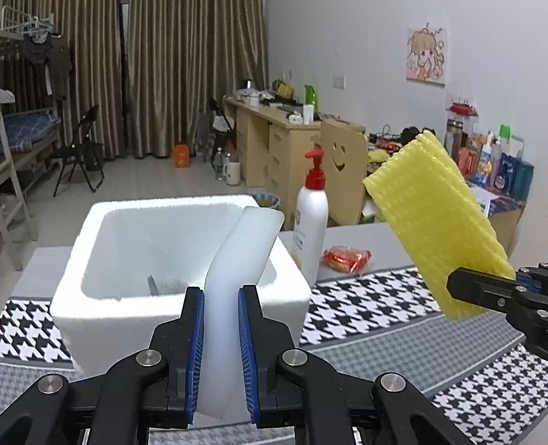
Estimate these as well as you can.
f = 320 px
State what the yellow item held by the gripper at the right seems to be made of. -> Soft, textured foam
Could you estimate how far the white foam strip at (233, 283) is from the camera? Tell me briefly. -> About 0.130 m.
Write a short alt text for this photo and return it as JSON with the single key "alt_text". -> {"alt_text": "Robot grippers hold a white strip and a yellow foam piece near a white box on a patterned tabletop in a dorm-like room."}
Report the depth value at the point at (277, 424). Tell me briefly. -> Estimated at 0.070 m.
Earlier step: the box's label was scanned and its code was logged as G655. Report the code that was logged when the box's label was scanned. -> The logged code was G655.
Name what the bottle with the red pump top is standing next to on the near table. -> A white open box
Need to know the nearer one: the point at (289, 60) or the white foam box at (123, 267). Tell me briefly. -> The white foam box at (123, 267) sits closer.
